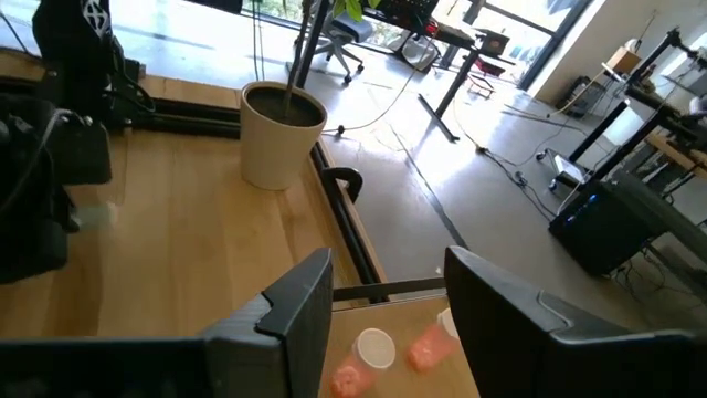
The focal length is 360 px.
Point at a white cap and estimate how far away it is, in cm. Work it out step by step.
Position in the image: (373, 346)
Opposite edges: (360, 335), (392, 362)
Size in pixels = √((392 − 360)² + (362 − 335)²) = 42 px
Physical size ≈ 2.6 cm
Distance = focal length × physical size ÷ size in pixels = 360 × 2.6 ÷ 42 = 22.3 cm
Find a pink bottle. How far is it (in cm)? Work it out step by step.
Position in the image: (435, 344)
Opposite edges: (425, 330), (445, 357)
Size in pixels = √((445 − 425)² + (357 − 330)²) = 34 px
Physical size ≈ 2.5 cm
Distance = focal length × physical size ÷ size in pixels = 360 × 2.5 ÷ 34 = 26.5 cm
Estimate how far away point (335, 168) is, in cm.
66.7
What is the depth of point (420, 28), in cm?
230.6
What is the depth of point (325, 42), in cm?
326.4
